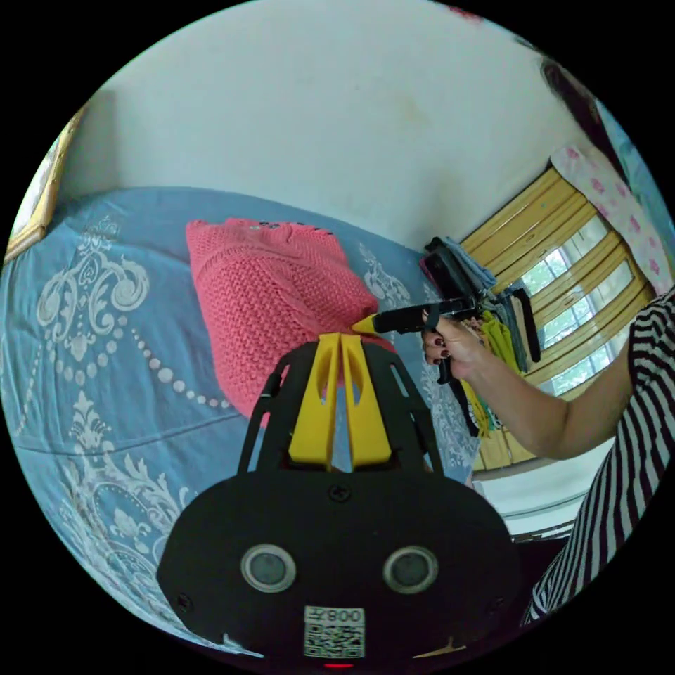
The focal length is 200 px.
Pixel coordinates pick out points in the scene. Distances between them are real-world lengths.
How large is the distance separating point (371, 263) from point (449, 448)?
73.8cm

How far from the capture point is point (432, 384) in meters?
0.62

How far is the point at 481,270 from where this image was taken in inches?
38.10

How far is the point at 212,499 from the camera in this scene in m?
0.04

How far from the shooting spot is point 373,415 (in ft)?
0.25

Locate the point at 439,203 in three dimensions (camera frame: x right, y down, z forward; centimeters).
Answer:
(60.4, -84.1, 92.9)

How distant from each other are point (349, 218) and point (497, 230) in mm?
1355

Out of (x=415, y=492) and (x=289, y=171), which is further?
(x=289, y=171)

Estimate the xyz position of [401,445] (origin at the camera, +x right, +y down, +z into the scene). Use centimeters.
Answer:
(2.2, 3.7, 6.5)

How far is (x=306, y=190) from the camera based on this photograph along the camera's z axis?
0.63 metres

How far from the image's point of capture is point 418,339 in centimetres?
69.5

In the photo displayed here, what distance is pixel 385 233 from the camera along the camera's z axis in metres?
1.03

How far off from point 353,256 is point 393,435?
0.73 m

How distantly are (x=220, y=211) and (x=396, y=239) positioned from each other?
1022mm

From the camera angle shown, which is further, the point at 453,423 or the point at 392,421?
the point at 453,423

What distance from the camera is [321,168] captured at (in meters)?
0.56

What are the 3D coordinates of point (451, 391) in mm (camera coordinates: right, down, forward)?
(424, 184, 673)

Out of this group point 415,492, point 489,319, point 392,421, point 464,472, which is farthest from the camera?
point 489,319

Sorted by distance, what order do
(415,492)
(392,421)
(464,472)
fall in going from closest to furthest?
(415,492)
(392,421)
(464,472)

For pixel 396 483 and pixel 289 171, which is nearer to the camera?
pixel 396 483

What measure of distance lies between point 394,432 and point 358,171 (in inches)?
35.89

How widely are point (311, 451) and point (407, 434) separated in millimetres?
36

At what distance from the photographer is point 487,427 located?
0.61 metres
